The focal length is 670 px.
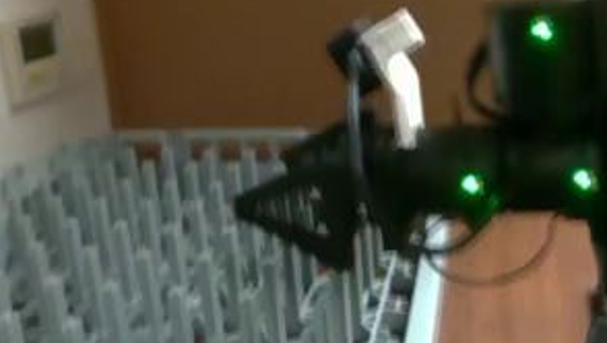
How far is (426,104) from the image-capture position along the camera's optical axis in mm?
1040

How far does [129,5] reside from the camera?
1115mm

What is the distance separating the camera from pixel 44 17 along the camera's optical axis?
1016mm

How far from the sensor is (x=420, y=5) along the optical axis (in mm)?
991

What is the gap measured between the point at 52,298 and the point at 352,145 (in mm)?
356

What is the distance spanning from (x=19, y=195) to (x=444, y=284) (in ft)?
1.622

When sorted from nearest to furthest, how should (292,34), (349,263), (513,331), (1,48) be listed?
(349,263) → (513,331) → (1,48) → (292,34)

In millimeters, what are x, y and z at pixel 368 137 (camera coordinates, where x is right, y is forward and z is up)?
(36, 385, 20)

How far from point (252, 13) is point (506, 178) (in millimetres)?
755

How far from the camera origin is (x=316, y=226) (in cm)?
41.0

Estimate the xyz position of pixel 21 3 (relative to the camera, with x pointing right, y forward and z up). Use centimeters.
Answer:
(-42.5, 96.6, 25.3)

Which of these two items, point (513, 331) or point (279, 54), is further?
point (279, 54)

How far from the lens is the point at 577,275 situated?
0.631 m

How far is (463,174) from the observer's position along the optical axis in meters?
0.384

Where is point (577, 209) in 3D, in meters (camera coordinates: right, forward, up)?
(0.150, 0.382, -0.020)

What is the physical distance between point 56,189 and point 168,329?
13.70 inches

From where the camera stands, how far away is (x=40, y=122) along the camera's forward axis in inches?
40.36

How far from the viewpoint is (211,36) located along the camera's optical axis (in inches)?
43.16

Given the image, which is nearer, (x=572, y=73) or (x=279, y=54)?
(x=572, y=73)

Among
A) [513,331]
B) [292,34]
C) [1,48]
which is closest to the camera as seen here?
[513,331]

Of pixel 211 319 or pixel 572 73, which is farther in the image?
pixel 211 319

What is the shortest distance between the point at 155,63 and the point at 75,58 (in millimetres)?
136

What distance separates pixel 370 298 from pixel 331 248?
23.9 cm
